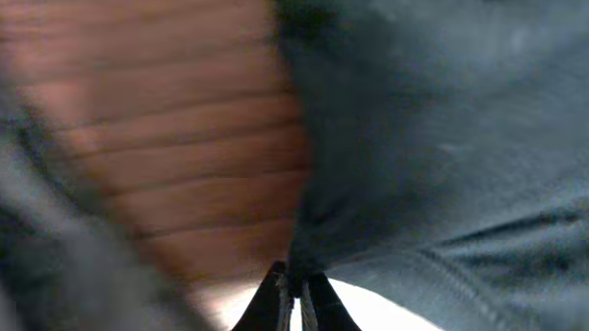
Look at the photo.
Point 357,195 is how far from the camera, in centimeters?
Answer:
The camera is 9.7 cm from point 357,195.
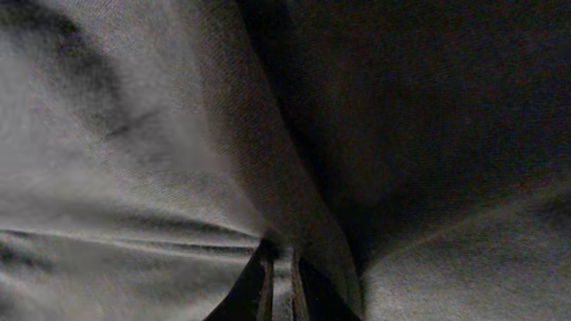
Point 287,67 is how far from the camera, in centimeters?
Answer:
The camera is 7.2 cm from point 287,67.
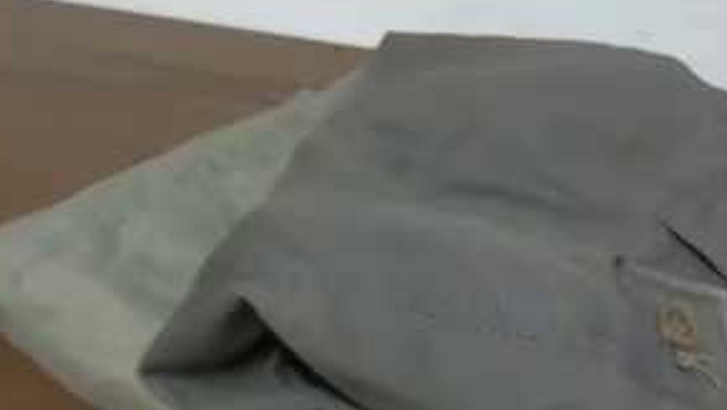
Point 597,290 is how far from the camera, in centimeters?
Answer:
The camera is 21.5 cm from point 597,290.
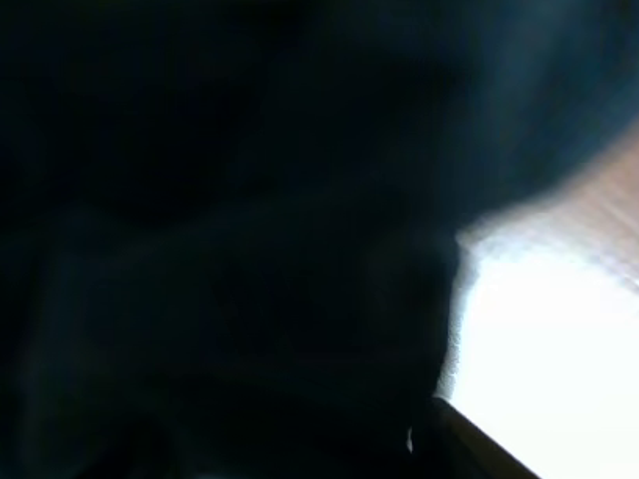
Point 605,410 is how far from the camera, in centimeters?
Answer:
The camera is 10.8 cm from point 605,410.
